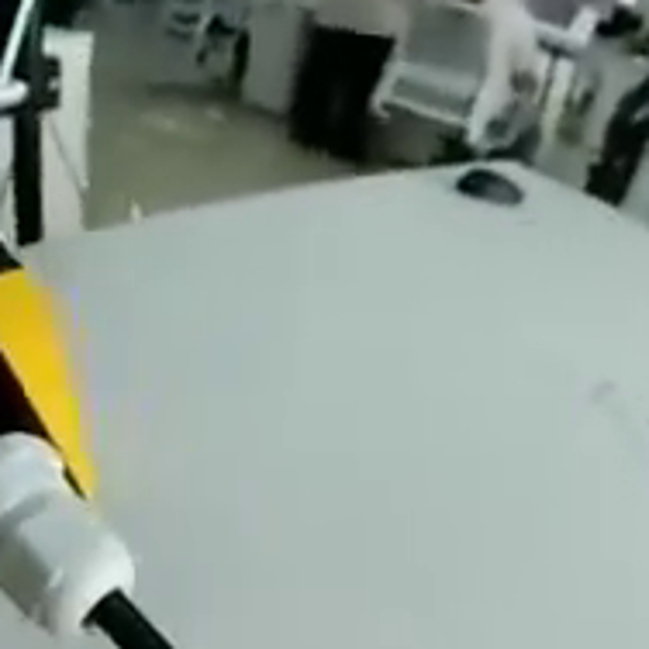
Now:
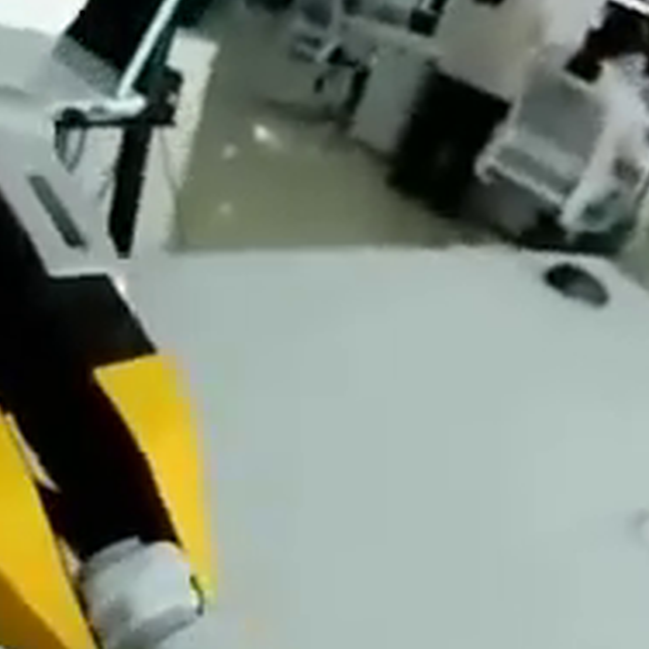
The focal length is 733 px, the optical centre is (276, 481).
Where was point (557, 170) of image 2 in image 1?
[454, 93]
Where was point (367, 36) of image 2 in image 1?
[241, 1]
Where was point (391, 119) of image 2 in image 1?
[280, 76]
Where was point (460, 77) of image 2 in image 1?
[340, 23]
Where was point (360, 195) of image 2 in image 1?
[263, 156]
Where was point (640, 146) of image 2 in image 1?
[532, 55]
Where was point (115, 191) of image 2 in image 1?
[16, 185]
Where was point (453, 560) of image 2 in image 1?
[413, 462]
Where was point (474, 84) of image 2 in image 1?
[355, 27]
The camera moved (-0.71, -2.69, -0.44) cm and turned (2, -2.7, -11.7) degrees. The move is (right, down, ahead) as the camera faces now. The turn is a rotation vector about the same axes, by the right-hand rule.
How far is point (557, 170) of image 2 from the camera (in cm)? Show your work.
In image 1: (454, 93)
Lens distortion: too large to triangulate
Depth by eye ≈ 252.0 cm
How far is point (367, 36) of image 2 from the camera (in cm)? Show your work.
In image 1: (241, 1)
Lens distortion: too large to triangulate
Depth by eye ≈ 384.3 cm
